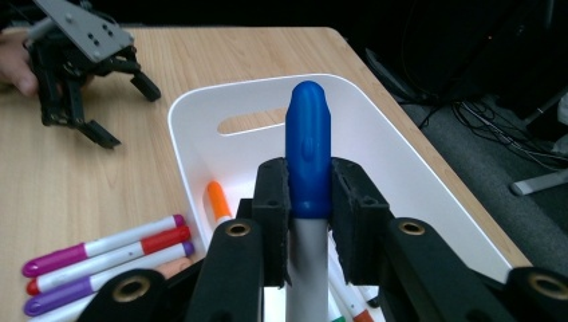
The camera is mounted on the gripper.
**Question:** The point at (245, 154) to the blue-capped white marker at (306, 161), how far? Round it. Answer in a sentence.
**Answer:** As the crow flies, the point at (245, 154) to the blue-capped white marker at (306, 161) is 23 centimetres.

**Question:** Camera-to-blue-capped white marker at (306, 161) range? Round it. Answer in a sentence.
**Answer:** Looking through the camera, the blue-capped white marker at (306, 161) is about 10 centimetres away.

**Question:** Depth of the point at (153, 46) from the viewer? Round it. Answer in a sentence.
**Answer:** The picture puts the point at (153, 46) at a depth of 48 centimetres.

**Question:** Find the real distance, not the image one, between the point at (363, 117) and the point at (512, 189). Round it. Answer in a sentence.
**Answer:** As the crow flies, the point at (363, 117) to the point at (512, 189) is 161 centimetres.

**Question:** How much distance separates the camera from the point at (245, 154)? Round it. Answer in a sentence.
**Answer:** The picture puts the point at (245, 154) at a depth of 33 centimetres.

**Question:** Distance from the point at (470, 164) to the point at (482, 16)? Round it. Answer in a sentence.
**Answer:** The 3D distance between the point at (482, 16) and the point at (470, 164) comes to 71 centimetres.

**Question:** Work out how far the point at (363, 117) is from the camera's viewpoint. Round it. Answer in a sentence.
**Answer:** Relative to the camera, the point at (363, 117) sits at a depth of 28 centimetres.

